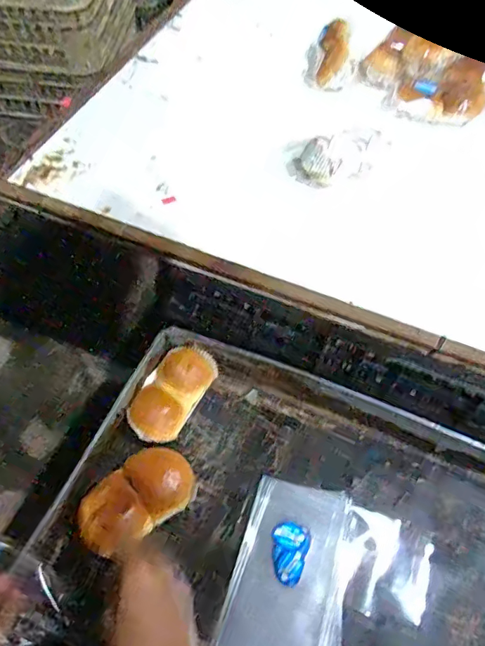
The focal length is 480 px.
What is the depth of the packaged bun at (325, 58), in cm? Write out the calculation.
Edges: (332, 19), (326, 88)
Real size ≈ 12.3 cm
Apparent size = √((332 − 326)² + (88 − 19)²) = 69 px
Depth = focal length × real size ÷ apparent size = 480 × 12.3 ÷ 69 = 85.6 cm
